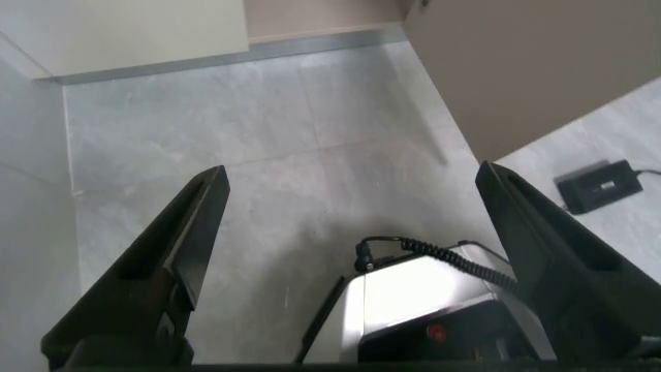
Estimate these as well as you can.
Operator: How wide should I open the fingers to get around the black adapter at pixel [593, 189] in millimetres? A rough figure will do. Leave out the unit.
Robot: 95
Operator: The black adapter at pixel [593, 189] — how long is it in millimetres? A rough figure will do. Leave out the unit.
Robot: 193
